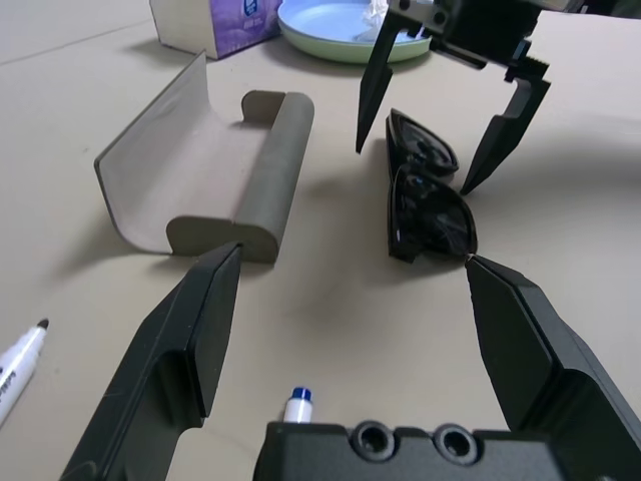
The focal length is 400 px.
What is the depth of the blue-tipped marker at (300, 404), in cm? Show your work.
Real size ≈ 1.0 cm
Edges: (285, 404), (311, 404)
Size in the image = 311 - 285 = 26 px
Distance = focal length * real size / size in the image = 400 * 1.0 / 26 = 15.4 cm
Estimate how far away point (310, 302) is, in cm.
19.6
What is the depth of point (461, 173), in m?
0.275
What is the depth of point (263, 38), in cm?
45.2
